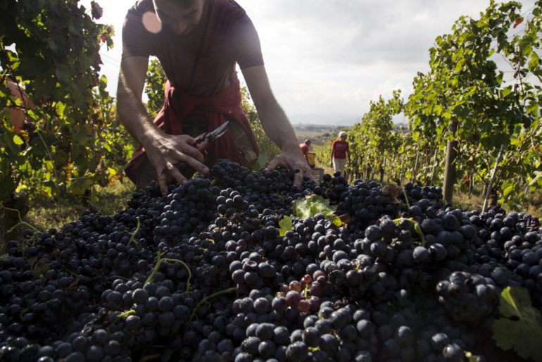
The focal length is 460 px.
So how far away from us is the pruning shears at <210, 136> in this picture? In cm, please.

Approximately 158 centimeters.

